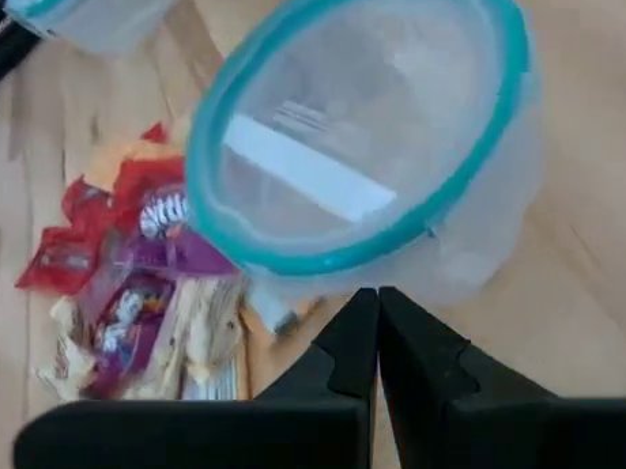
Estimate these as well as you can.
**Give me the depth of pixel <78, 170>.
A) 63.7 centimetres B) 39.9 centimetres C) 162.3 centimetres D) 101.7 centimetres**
B

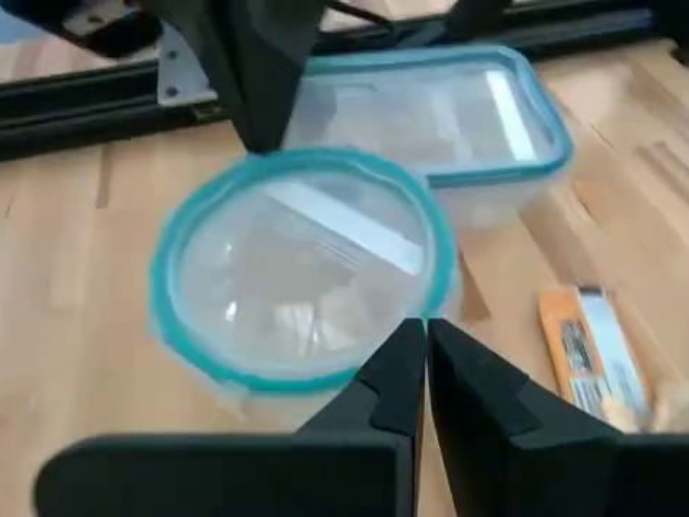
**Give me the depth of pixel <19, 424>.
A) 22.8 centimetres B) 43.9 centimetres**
A

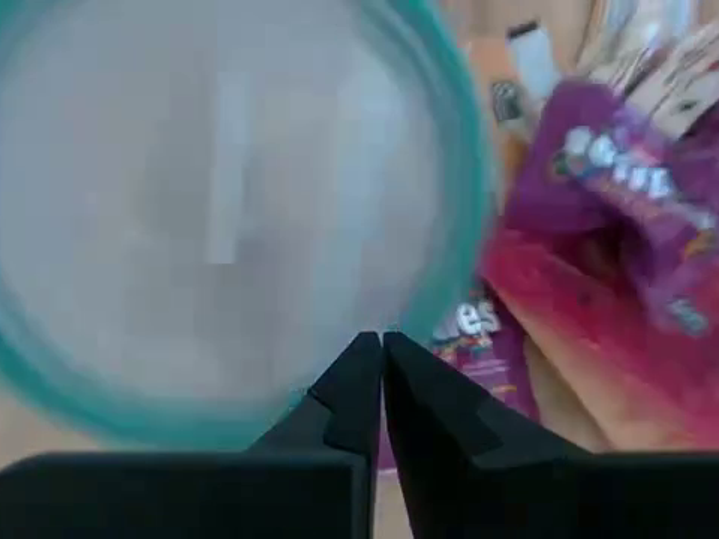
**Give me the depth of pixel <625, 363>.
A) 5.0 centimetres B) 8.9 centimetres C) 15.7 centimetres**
C

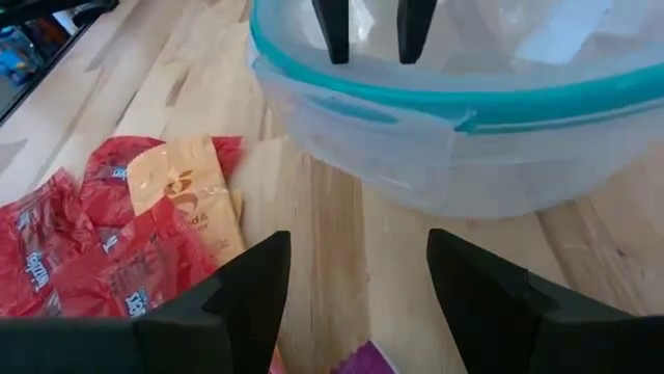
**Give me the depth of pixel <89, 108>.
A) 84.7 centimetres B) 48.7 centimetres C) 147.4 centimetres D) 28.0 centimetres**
D

